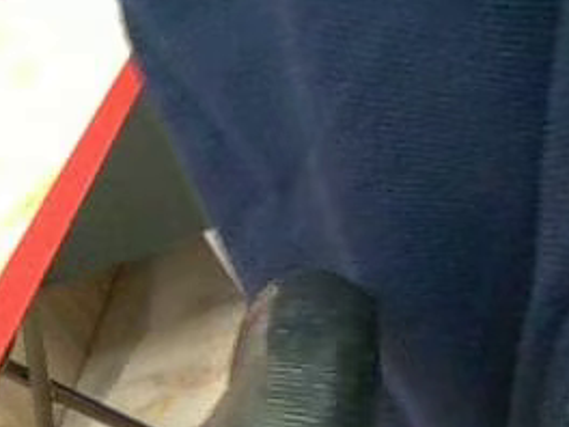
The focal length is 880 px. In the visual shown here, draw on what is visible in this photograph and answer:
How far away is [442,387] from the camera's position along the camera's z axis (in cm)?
11.1

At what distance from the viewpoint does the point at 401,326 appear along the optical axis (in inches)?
4.31

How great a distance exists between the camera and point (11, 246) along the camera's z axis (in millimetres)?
424

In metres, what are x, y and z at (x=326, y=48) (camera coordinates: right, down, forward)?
(0.005, -0.018, 0.099)

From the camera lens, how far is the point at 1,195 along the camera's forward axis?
0.49 meters

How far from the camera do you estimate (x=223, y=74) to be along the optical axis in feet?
0.40

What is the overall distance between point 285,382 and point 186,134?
0.231 ft

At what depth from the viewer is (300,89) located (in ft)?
0.35

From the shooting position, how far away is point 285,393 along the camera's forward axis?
2.70 inches

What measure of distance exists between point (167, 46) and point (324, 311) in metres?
0.06

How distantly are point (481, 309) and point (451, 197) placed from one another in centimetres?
1.5

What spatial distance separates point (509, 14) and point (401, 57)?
15mm

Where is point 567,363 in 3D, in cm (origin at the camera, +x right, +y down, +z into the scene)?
(2.5, 1.3, 7.4)

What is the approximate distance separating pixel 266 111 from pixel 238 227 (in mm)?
24

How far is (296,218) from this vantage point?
0.12m

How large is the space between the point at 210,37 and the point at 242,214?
2.7cm

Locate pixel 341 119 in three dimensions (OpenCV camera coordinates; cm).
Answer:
(0.7, -1.1, 10.1)

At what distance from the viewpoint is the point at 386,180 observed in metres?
0.10
